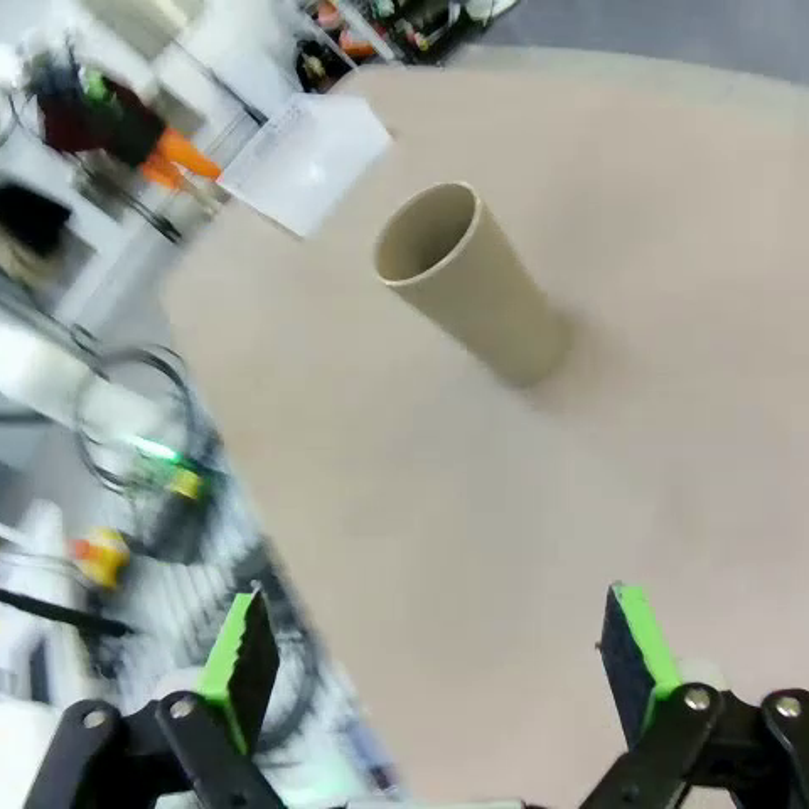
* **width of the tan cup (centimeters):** 7.1
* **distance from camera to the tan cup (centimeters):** 37.1
